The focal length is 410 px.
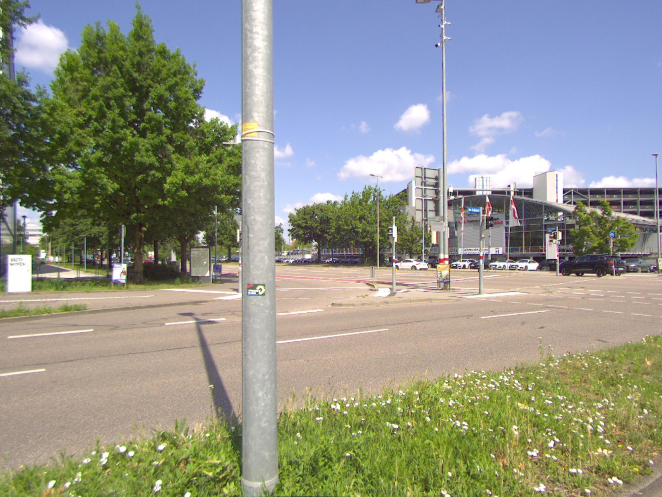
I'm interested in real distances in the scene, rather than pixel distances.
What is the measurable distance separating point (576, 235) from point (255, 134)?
4595 cm

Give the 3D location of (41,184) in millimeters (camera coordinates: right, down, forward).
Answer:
(-15040, -3207, 20377)

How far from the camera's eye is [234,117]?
2099 mm

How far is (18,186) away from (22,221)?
612 cm

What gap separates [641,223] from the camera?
72.4 metres

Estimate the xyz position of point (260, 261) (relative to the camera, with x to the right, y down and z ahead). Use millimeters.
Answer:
(-374, 65, 2121)

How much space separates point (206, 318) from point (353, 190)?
209ft

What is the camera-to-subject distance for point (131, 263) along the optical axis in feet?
98.8

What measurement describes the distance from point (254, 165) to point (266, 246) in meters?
0.41

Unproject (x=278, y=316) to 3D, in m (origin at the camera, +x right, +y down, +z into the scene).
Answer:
(-1.30, 1.59, 9.87)

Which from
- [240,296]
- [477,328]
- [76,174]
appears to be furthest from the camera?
[76,174]

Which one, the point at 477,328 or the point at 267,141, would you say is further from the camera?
the point at 477,328

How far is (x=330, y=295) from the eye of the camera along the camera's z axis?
15864 mm

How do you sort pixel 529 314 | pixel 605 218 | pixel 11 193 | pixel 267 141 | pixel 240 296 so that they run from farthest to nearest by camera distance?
1. pixel 605 218
2. pixel 11 193
3. pixel 240 296
4. pixel 529 314
5. pixel 267 141

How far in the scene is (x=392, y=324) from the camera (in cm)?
872

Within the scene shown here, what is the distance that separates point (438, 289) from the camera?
58.5 feet

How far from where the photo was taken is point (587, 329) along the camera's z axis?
8336 mm

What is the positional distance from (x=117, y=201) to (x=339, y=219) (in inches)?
1637

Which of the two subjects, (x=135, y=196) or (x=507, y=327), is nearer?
(x=507, y=327)

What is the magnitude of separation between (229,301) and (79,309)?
4551mm

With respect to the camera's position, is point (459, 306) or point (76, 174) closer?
point (459, 306)

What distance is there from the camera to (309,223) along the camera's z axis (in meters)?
71.7

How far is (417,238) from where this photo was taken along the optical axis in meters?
57.9
